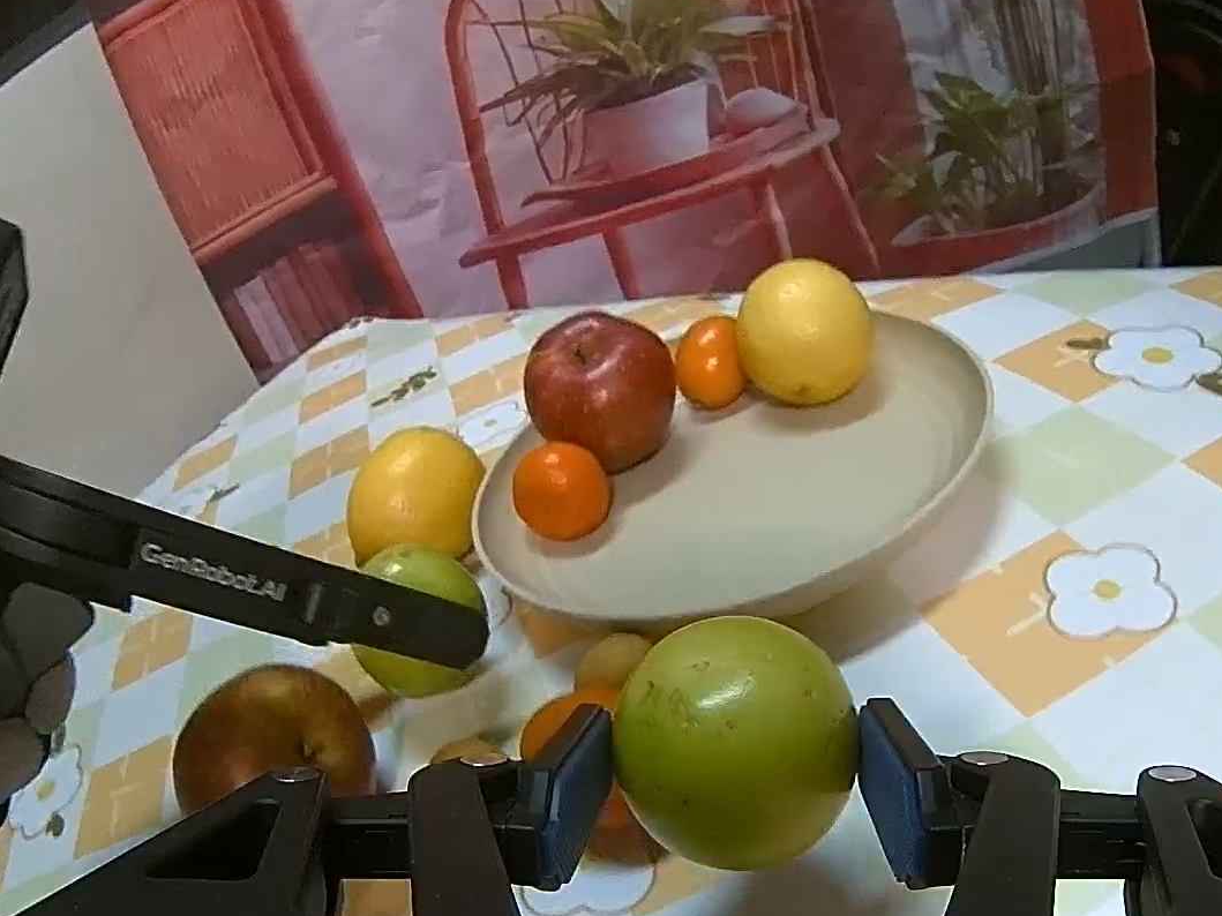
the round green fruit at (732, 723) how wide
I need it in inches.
1.5 inches
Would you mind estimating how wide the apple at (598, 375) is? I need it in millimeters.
64 millimeters
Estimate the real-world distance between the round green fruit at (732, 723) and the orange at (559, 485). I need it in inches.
7.8 inches
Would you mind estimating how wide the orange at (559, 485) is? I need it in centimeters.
3.7 centimeters
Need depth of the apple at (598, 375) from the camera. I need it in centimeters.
32.0 centimeters
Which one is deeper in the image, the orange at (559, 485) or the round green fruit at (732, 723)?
The orange
